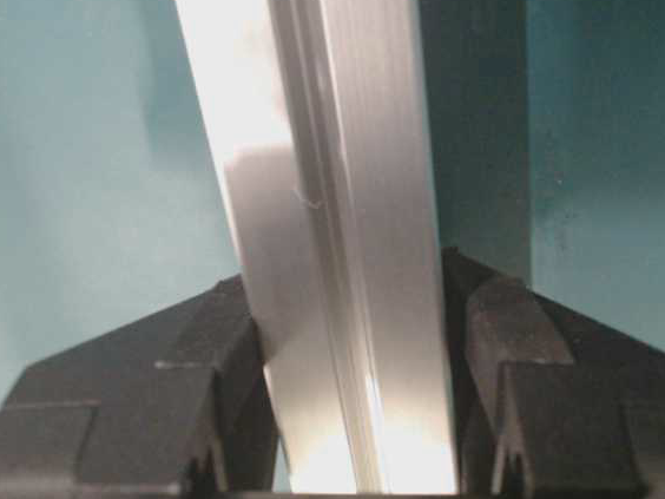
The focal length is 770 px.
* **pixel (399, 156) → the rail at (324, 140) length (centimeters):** 1.1
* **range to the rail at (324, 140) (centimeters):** 10.6
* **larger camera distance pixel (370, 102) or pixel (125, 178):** pixel (125, 178)
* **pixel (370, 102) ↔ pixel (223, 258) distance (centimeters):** 7.9
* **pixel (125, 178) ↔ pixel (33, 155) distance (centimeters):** 2.0
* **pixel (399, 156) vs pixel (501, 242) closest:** pixel (399, 156)
